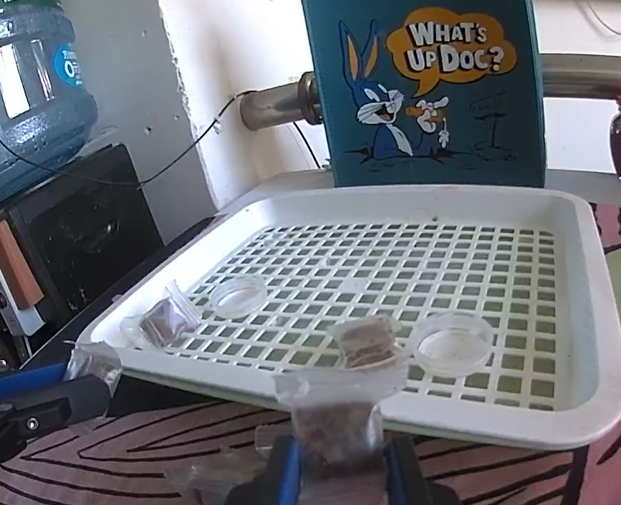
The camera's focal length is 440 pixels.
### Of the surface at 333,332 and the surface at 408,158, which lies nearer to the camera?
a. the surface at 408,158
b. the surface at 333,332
b

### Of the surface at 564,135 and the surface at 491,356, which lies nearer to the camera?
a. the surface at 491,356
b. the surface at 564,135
a

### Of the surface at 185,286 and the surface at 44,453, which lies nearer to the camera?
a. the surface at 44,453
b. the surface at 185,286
a

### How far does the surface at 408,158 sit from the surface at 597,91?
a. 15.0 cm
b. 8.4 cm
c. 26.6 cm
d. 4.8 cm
c

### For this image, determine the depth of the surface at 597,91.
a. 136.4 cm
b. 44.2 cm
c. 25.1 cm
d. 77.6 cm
b

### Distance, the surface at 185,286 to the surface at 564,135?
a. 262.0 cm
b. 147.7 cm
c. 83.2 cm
b

